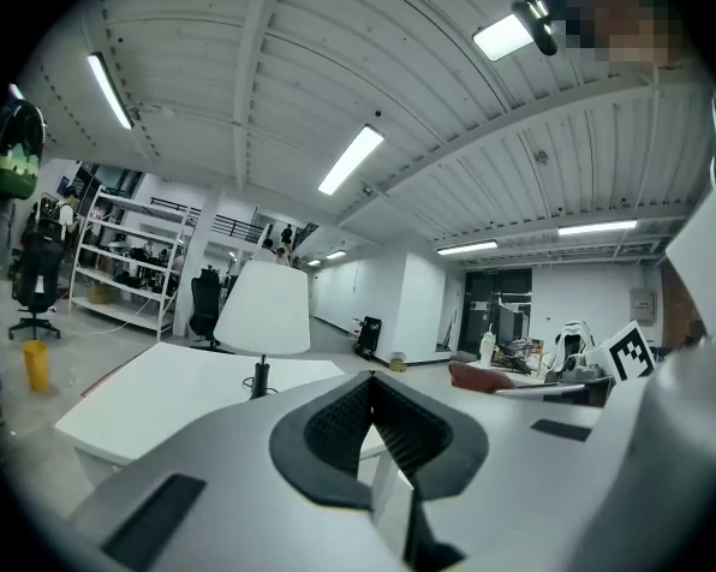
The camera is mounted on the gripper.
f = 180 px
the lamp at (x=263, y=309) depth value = 0.34 m
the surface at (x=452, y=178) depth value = 2.02 m
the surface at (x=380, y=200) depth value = 2.64 m
